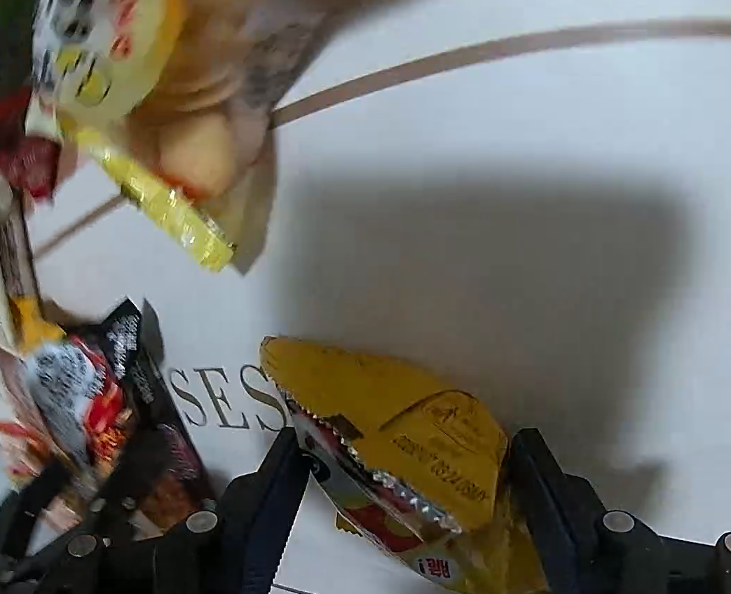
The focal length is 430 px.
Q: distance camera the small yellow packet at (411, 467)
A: Close to 8.4 centimeters.
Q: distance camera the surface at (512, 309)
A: Close to 9.3 centimeters.
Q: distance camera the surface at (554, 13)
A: Close to 6.6 centimeters.
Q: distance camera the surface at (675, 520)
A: Close to 9.4 centimeters.
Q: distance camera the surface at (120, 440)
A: Close to 15.5 centimeters.
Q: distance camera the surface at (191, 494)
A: Close to 16.7 centimeters.
